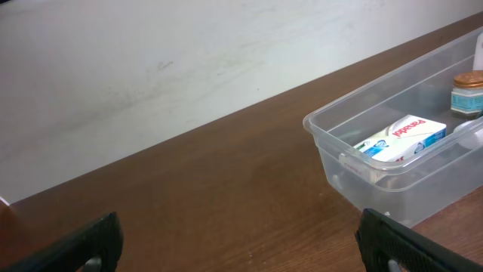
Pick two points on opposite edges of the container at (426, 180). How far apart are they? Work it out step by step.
True size ≈ 16.3 cm
Opposite edges: (389, 73), (454, 201)
Size in pixels = √((454 − 389)² + (201 − 73)²) = 144 px
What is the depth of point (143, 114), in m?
0.590
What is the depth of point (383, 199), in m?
0.228
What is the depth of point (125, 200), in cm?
46.1
